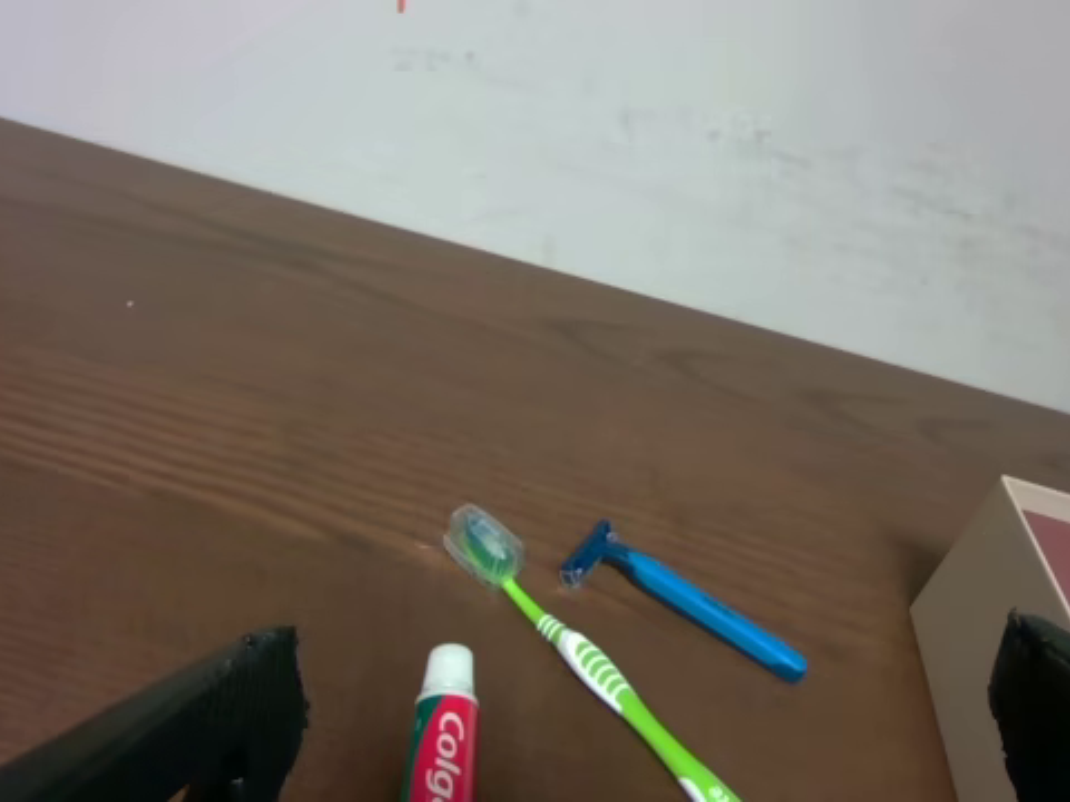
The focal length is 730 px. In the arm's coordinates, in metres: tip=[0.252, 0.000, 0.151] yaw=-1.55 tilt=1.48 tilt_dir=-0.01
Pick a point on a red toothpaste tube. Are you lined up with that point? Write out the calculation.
Red toothpaste tube: at (446, 709)
Going straight down, the gripper lands: below the image
Offset right in the image ≈ -0.020 m
Offset up in the image ≈ 0.086 m
Image right, in the arm's axes = (cos(yaw), sin(yaw)) = (cos(-1.55), sin(-1.55)) = (0.021, -1.000)
Image up, in the arm's axes = (-sin(yaw), cos(yaw)) = (1.000, 0.021)
Move = offset right × image right + offset up × image up = -0.020 × (0.021, -1.000) + 0.086 × (1.000, 0.021) = (0.086, 0.022) m
New position = tip + move = (0.252, 0.000) + (0.086, 0.022) = (0.338, 0.022) m
Length of the move = √(0.086² + 0.022²) = 0.089 m
Lined up (within 0.02 m)? 0.089 ≥ 0.02, so no
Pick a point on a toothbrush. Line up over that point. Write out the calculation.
Toothbrush: at (487, 549)
Going straight down, the gripper lands: below the image
Offset right in the image ≈ -0.019 m
Offset up in the image ≈ 0.170 m
Image right, in the arm's axes = (cos(yaw), sin(yaw)) = (cos(-1.55), sin(-1.55)) = (0.021, -1.000)
Image up, in the arm's axes = (-sin(yaw), cos(yaw)) = (1.000, 0.021)
Move = offset right × image right + offset up × image up = -0.019 × (0.021, -1.000) + 0.170 × (1.000, 0.021) = (0.170, 0.023) m
New position = tip + move = (0.252, 0.000) + (0.170, 0.023) = (0.422, 0.023) m
Length of the move = √(0.170² + 0.023²) = 0.172 m
Already lined up (within 0.02 m)? 0.172 ≥ 0.02, so no
